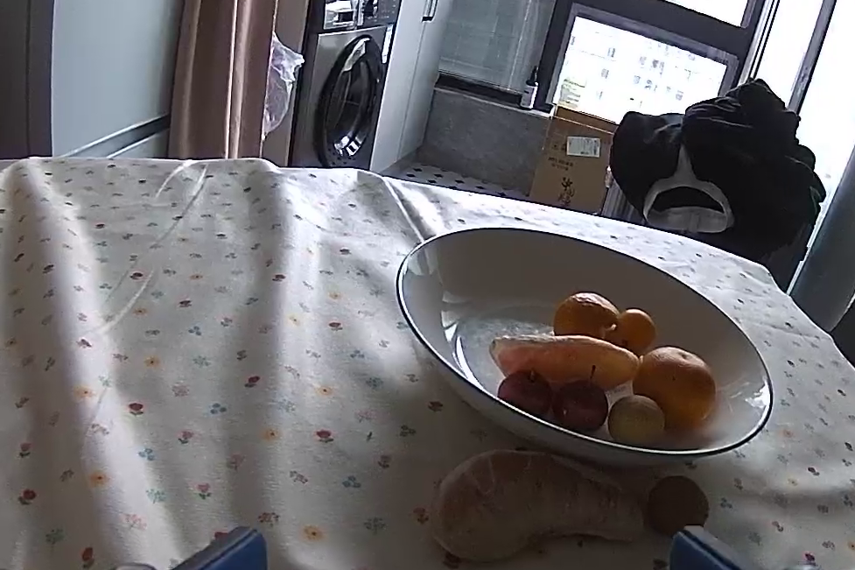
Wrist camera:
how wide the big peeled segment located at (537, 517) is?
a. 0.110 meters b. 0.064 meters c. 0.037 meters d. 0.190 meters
c.
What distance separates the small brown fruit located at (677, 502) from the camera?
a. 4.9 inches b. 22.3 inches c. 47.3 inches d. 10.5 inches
d.
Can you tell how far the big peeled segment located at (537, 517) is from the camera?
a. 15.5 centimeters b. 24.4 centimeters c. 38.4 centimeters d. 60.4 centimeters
b.
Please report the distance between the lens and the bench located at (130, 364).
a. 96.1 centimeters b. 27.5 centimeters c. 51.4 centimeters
b.
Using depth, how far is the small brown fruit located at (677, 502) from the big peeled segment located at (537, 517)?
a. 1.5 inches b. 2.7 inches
b.
